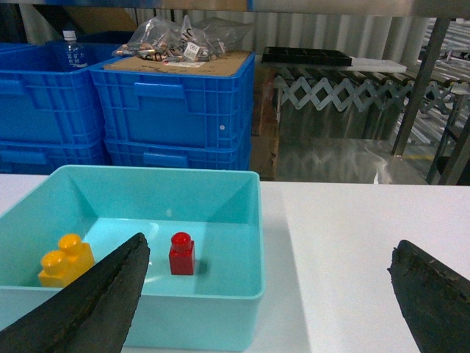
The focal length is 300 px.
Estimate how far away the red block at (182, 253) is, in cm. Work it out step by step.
Actual size ≈ 3.2 cm
Edges: (169, 253), (194, 253)
Size in the image = 194 − 169 = 25 px
Distance from the camera = focal length × actual size ÷ size in the image = 300 × 3.2 ÷ 25 = 38.4 cm
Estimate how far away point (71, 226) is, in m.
0.470
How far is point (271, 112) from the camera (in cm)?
126.4
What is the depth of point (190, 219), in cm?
50.2
